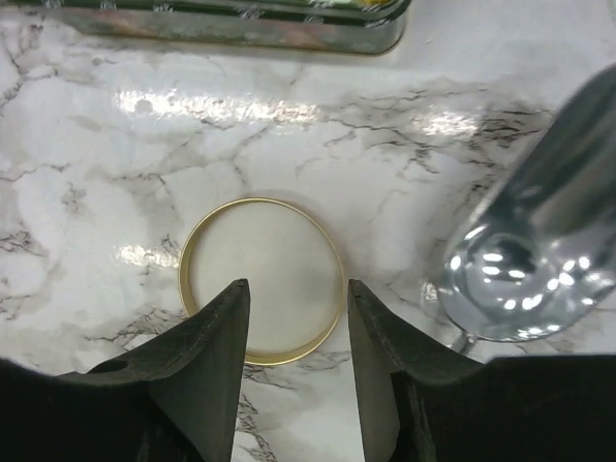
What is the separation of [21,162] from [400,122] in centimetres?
20.6

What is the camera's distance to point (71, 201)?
224 mm

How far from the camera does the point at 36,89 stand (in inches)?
8.56

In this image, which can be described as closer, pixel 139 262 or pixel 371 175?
pixel 371 175

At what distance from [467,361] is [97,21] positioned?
0.665 feet

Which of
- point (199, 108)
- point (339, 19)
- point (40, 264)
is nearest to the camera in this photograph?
point (339, 19)

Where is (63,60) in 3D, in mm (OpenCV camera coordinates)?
(-127, -89, 213)

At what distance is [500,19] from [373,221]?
105 mm

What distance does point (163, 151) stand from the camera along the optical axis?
0.693ft

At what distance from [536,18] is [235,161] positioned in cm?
15.1

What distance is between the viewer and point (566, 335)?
192 mm

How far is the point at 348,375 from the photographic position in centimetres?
21.3

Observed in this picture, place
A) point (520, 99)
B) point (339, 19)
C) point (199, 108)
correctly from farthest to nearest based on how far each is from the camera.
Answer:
point (199, 108)
point (520, 99)
point (339, 19)

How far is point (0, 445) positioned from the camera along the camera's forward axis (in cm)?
3.6

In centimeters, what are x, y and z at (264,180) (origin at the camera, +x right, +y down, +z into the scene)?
(-2.2, -2.5, 20.5)

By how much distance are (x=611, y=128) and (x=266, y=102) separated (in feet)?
0.461

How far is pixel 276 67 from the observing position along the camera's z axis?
195 mm

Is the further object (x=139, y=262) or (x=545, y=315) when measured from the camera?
(x=139, y=262)

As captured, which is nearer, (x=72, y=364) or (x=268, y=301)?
(x=268, y=301)

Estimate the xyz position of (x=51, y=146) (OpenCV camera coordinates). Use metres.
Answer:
(-0.139, -0.046, 0.221)

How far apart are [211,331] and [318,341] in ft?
0.395

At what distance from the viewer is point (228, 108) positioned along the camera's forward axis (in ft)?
0.663

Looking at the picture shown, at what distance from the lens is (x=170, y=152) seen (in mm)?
211
